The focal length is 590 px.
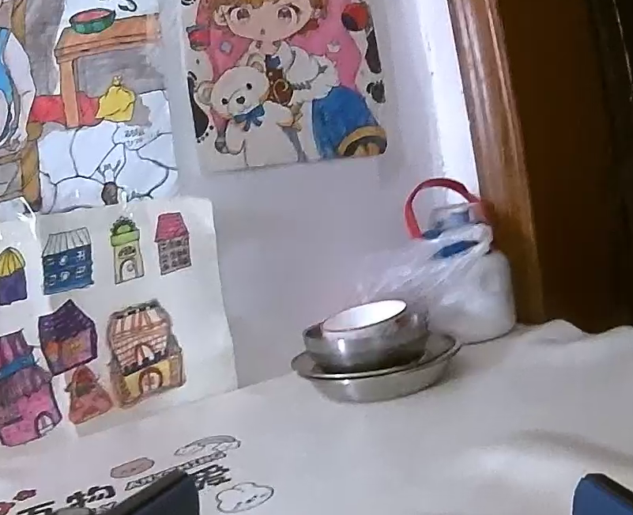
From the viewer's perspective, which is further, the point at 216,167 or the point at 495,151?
the point at 495,151

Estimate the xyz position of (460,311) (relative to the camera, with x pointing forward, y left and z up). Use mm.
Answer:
(642, -161, -59)

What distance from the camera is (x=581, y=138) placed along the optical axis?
72.7 centimetres

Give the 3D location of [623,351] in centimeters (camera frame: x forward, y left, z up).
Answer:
(50.3, -29.5, -8.5)

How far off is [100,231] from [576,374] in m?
0.488

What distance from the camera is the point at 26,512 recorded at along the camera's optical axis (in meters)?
0.392

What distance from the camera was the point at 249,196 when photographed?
26.13 inches

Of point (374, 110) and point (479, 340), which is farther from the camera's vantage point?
point (374, 110)

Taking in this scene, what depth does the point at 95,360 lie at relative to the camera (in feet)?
1.881

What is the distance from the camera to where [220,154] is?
0.648 meters

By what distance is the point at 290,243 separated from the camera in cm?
68.8

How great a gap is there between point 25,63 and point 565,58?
0.663 m

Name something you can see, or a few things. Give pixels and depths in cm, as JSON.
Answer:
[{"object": "plate", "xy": [380, 376], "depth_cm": 50.5}, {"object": "jug", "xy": [471, 278], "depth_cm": 63.7}]

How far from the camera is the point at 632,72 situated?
0.758 metres

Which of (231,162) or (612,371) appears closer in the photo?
(612,371)

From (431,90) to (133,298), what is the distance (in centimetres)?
48.5

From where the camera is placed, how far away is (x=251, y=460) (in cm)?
43.8

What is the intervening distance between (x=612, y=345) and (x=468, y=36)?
42.4cm
